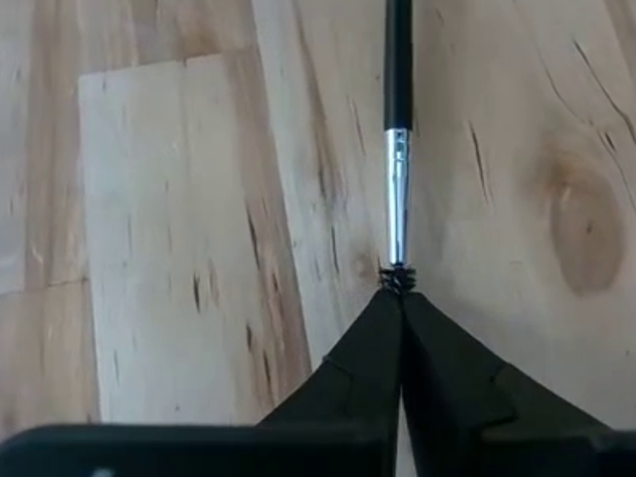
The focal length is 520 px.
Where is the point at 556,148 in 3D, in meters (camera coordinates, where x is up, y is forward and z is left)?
(0.017, 0.096, -0.046)

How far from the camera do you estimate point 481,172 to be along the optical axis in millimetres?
95

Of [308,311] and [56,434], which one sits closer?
[56,434]

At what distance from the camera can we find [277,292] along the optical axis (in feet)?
0.305

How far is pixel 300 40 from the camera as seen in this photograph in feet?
0.335

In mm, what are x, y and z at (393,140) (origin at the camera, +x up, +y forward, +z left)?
(18, 94, -14)

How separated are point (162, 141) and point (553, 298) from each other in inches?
3.15

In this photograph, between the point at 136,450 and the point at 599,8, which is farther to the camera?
the point at 599,8

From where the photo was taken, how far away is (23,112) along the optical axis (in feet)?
0.353

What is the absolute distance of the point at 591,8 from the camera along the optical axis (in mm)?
102

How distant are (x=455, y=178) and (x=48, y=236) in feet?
0.255

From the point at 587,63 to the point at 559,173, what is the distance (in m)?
0.025

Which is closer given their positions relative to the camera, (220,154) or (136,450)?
(136,450)

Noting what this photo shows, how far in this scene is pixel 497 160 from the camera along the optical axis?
3.76 inches

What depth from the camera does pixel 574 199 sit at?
93 mm

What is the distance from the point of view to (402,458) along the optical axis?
0.091 m

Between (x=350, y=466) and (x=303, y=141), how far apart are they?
71mm

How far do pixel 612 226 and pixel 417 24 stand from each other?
5.4cm

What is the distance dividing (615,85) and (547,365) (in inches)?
2.25

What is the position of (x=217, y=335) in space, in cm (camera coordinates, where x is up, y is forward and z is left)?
(-1.8, 9.7, 1.8)

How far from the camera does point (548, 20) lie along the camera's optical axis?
0.102m
